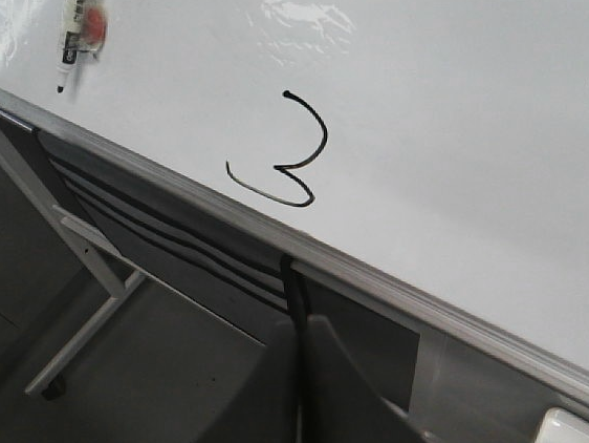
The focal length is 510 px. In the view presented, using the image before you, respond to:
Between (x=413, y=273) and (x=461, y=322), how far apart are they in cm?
4.2

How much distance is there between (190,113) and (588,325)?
0.992 ft

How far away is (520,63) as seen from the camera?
0.268 meters

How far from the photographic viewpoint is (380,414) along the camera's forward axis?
0.076 metres

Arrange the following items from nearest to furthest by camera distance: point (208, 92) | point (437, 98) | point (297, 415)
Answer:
point (297, 415), point (437, 98), point (208, 92)

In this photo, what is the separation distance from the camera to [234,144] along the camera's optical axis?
1.254 feet

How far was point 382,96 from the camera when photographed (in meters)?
0.313

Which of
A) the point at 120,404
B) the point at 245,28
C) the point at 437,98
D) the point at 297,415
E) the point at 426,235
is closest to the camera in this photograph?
the point at 297,415

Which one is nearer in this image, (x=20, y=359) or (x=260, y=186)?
(x=260, y=186)

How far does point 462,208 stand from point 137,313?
1135 mm

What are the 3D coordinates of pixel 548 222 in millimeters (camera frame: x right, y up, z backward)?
(139, 0, -280)

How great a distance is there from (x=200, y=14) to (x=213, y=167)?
11.0 cm

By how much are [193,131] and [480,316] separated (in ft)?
0.809

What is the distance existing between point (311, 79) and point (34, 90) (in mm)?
301

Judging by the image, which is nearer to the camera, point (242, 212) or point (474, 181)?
point (474, 181)

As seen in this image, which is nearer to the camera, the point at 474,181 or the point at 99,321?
the point at 474,181

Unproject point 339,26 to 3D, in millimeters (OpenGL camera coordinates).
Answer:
(27, 120, -316)

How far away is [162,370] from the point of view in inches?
47.82

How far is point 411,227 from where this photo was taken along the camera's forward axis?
324 mm

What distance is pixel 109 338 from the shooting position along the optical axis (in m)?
1.274

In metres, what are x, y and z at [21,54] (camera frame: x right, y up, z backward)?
(-0.256, 0.157, -0.488)

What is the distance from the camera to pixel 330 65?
0.325 metres

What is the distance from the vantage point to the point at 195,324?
1.263 metres
